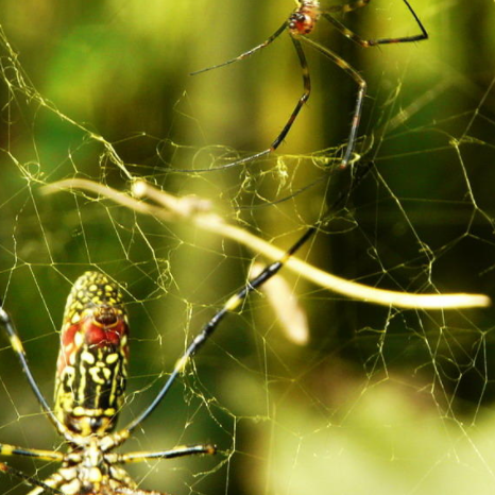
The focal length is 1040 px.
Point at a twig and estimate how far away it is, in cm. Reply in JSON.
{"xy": [257, 244], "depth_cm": 9.0}
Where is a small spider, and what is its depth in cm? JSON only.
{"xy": [307, 27], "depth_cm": 8.5}
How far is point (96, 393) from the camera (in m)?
0.074
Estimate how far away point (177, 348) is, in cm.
9.9
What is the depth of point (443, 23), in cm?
12.8
